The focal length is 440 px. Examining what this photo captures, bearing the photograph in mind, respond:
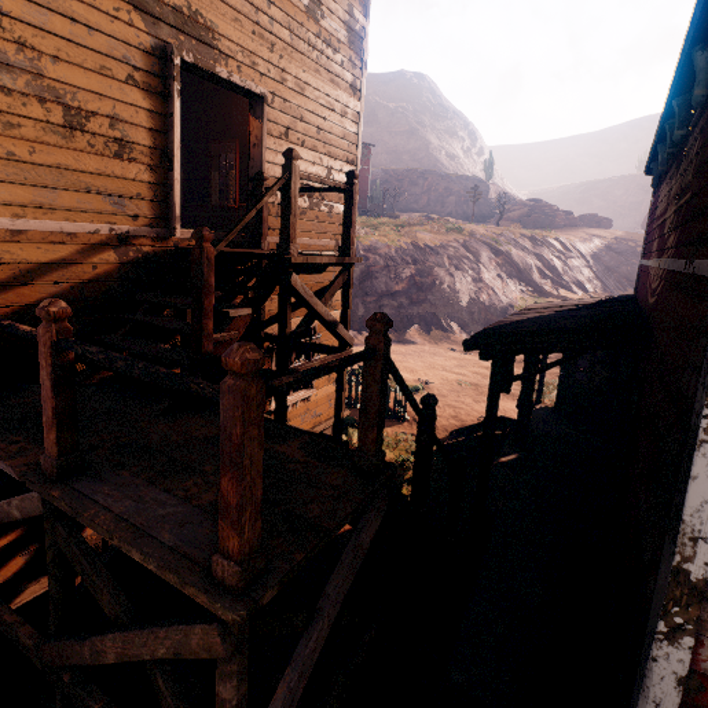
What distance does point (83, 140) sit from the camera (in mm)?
4605

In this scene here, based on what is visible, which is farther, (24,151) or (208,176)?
(208,176)

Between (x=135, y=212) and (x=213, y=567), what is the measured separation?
4620 millimetres

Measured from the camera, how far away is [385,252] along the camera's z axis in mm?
26665

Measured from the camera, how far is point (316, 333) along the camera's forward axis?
9184 mm

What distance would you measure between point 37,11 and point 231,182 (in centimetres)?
724

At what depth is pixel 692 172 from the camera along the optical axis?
4141 millimetres

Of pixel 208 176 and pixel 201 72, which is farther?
pixel 208 176

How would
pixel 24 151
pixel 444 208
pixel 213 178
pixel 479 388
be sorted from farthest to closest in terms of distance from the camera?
pixel 444 208
pixel 479 388
pixel 213 178
pixel 24 151

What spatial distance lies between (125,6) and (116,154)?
1.64 meters

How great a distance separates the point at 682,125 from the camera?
536cm

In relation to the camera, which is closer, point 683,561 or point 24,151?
point 683,561

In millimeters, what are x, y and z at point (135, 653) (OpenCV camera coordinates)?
(-1209, 1645, 2546)

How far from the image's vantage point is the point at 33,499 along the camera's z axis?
2992 millimetres

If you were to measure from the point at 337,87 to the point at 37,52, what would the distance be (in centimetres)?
552

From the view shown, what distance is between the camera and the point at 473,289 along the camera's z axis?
27669 mm

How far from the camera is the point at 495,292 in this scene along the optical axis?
2831 cm

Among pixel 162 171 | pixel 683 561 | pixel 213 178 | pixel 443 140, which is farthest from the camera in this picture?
pixel 443 140

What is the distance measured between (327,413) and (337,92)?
267 inches

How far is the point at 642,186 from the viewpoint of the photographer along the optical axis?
70061 millimetres

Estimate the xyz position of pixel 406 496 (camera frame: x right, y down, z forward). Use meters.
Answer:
(0.52, 1.41, 4.52)

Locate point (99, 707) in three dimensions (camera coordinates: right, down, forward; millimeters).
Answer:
(-1635, 2255, 2981)

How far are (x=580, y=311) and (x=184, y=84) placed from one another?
1131 cm
